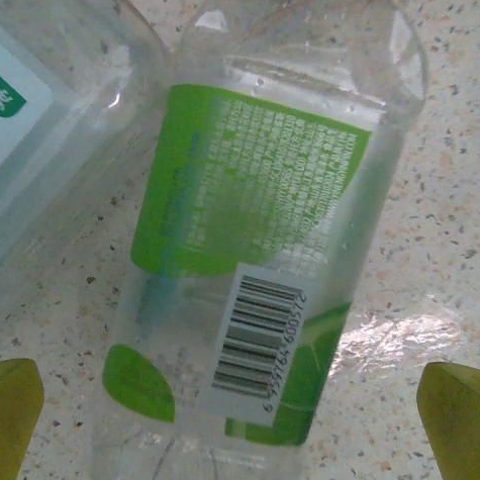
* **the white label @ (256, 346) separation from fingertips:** 1.7 cm.
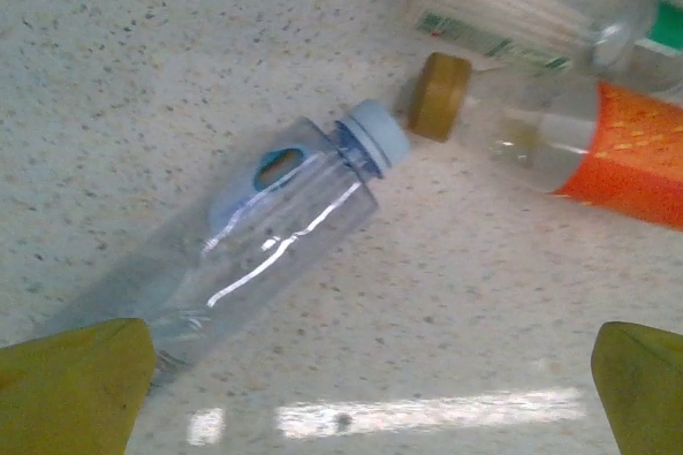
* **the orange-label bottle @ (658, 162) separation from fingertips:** 16.1 cm.
